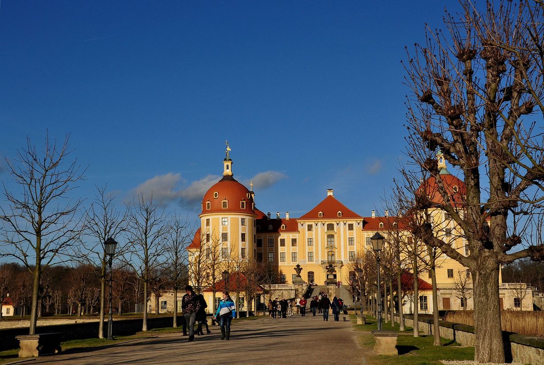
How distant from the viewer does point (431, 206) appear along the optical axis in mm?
14398

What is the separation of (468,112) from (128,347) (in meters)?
12.6

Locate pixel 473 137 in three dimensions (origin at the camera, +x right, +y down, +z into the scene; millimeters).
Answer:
(4628, -1044, 13555)

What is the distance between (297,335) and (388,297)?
38.2m

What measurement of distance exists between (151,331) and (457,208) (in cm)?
1835

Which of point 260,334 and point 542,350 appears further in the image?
point 260,334

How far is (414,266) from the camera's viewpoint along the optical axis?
76.9ft

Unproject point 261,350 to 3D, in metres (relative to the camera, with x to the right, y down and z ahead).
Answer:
(-0.29, 4.73, 16.59)

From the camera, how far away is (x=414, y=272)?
77.6 ft

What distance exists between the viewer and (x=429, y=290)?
69.0 meters

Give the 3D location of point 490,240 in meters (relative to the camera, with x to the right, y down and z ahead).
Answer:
(5.02, 1.33, 13.55)

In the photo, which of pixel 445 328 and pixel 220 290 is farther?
pixel 220 290

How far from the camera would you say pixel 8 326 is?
47.0m

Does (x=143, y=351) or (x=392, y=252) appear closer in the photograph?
(x=143, y=351)

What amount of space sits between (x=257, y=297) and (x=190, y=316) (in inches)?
1923

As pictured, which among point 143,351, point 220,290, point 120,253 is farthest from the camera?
point 220,290

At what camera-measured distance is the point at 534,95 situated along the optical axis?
8.52 metres

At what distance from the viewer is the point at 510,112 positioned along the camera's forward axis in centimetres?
1408

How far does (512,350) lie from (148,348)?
34.2 feet

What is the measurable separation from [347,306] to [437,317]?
49.5 metres

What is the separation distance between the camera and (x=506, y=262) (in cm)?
1334

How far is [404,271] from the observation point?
2773 centimetres

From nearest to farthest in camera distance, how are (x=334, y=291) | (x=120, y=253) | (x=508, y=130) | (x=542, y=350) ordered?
1. (x=542, y=350)
2. (x=508, y=130)
3. (x=120, y=253)
4. (x=334, y=291)
